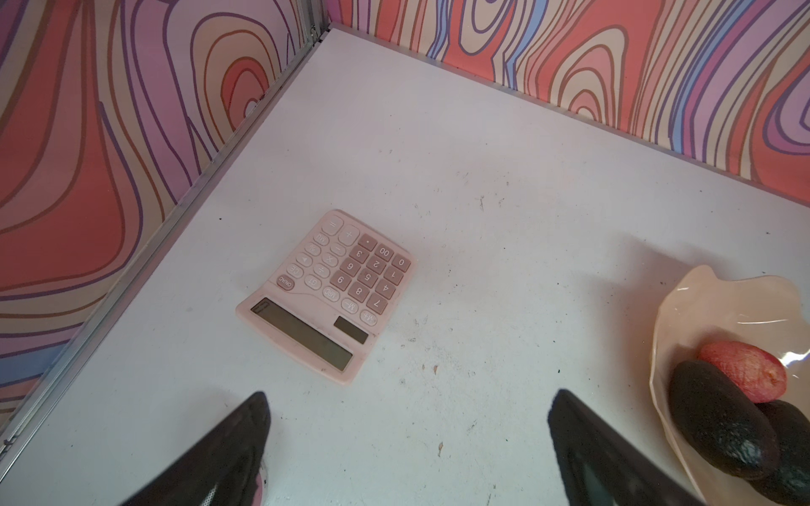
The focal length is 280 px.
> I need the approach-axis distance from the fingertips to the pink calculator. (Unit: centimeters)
17.0
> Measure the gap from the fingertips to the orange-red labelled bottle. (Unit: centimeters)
Can't see any orange-red labelled bottle.
